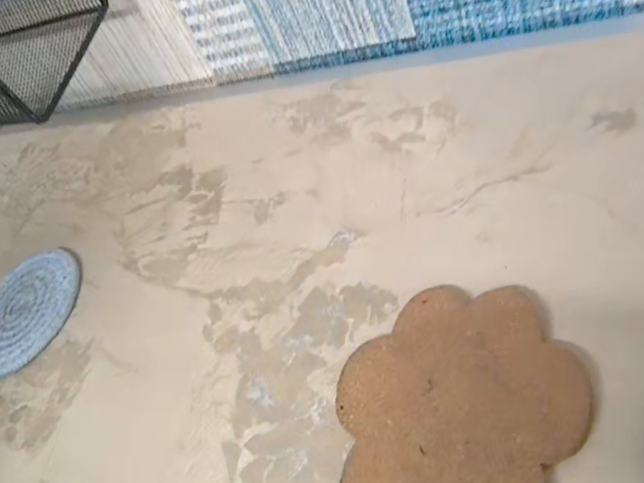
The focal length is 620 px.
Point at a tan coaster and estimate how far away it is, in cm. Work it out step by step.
Pixel: (465, 398)
Endpoints: (342, 424), (587, 427)
Size in the image = √((587 - 342)² + (427 - 424)²) = 245 px
Actual size ≈ 10.9 cm
Distance from the camera = focal length × actual size / size in the image = 620 × 10.9 / 245 = 27.6 cm
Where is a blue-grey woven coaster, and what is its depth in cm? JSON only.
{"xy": [27, 307], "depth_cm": 47.0}
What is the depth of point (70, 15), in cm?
52.8
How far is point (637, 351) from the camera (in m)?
0.265
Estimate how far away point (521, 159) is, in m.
0.348
